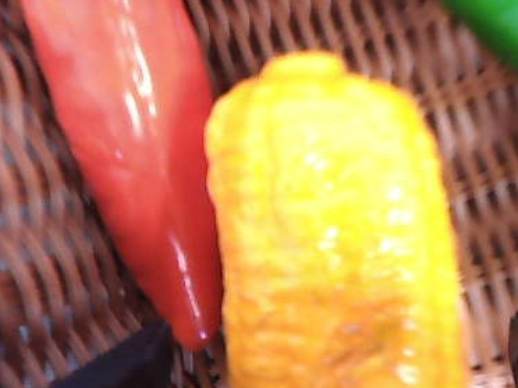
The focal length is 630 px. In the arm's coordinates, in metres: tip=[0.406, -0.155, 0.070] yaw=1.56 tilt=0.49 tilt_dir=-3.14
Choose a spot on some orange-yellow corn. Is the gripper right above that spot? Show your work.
Orange-yellow corn: at (334, 308)
Where the gripper would land: (348, 333)
Gap right in the picture ≈ -0.002 m
Gap up in the picture ≈ 0.005 m
Picture right, in the arm's axes = (cos(yaw), sin(yaw)) = (cos(1.56), sin(1.56)) = (0.011, 1.000)
Picture up, in the arm's axes = (-sin(yaw), cos(yaw)) = (-1.000, 0.011)
Move = gap right × picture right + gap up × picture up = -0.002 × (0.011, 1.000) + 0.005 × (-1.000, 0.011) = (-0.005, -0.002) m
New position = tip + move = (0.406, -0.155) + (-0.005, -0.002) = (0.401, -0.157) m
Length of the move = √((-0.005)² + (-0.002)²) = 0.005 m
Lined up (within 0.02 m)? 0.005 < 0.02, so yes
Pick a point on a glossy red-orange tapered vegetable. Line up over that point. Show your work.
Glossy red-orange tapered vegetable: at (112, 71)
Where the gripper would land: (348, 333)
Gap right in the picture ≈ -0.049 m
Gap up in the picture ≈ 0.053 m
Picture right, in the arm's axes = (cos(yaw), sin(yaw)) = (cos(1.56), sin(1.56)) = (0.011, 1.000)
Picture up, in the arm's axes = (-sin(yaw), cos(yaw)) = (-1.000, 0.011)
Move = gap right × picture right + gap up × picture up = -0.049 × (0.011, 1.000) + 0.053 × (-1.000, 0.011) = (-0.054, -0.048) m
New position = tip + move = (0.406, -0.155) + (-0.054, -0.048) = (0.352, -0.203) m
Length of the move = √((-0.054)² + (-0.048)²) = 0.072 m
Lined up already (within 0.02 m)? 0.072 ≥ 0.02, so no
